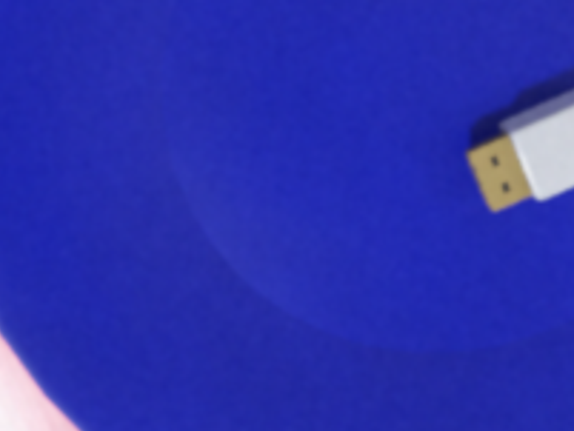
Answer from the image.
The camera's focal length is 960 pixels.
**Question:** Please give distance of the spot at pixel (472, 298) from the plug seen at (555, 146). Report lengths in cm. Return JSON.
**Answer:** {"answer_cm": 4.0}

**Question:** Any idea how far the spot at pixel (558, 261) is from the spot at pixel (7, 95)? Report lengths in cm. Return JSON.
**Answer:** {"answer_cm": 12.3}

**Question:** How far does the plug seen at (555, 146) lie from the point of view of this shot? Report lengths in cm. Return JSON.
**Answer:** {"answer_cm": 20.1}

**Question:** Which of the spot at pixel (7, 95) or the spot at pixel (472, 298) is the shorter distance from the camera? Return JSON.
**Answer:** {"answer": "spot at pixel (7, 95)"}

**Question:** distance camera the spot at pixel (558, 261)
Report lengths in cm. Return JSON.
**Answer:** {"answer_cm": 21.9}

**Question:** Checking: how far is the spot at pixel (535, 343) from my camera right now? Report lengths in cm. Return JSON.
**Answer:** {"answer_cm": 22.4}

